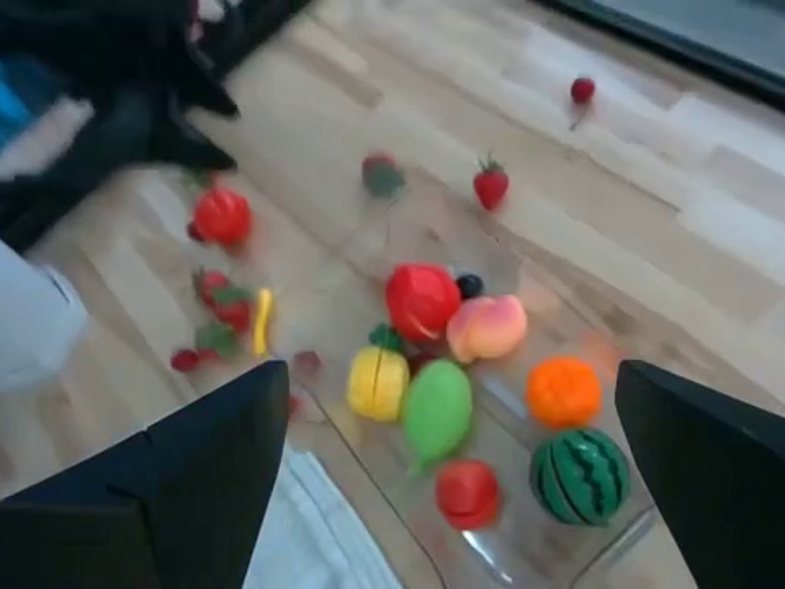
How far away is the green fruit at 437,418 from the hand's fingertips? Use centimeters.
approximately 27.4 centimeters
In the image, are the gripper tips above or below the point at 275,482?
above
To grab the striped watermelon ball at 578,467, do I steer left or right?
right
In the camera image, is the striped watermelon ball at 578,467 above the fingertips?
no
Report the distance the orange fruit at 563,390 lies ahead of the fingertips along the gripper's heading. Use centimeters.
approximately 22.1 centimeters
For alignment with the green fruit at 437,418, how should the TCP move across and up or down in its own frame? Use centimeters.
right: 0.3 centimeters, down: 15.8 centimeters
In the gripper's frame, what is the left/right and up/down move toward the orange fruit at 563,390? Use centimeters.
right: 8.8 centimeters, down: 13.4 centimeters
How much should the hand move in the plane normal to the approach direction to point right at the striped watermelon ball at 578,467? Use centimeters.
right: 8.7 centimeters, down: 15.7 centimeters
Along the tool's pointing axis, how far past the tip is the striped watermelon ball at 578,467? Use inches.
approximately 6.7 inches
